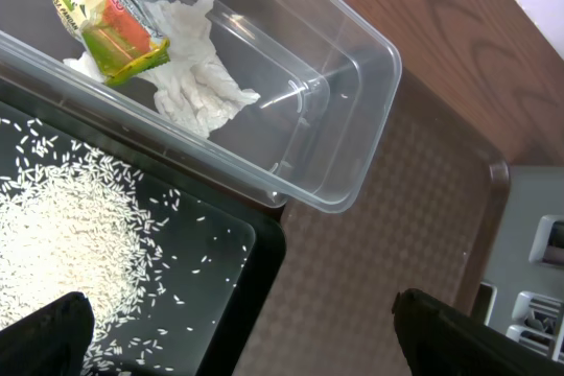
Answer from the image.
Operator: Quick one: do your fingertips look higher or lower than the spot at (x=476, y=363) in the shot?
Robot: Higher.
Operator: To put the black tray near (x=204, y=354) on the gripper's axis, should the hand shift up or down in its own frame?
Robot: Down.
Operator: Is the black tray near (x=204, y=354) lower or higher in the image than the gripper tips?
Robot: Lower.
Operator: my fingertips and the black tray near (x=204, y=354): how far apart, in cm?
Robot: 24.2 cm.
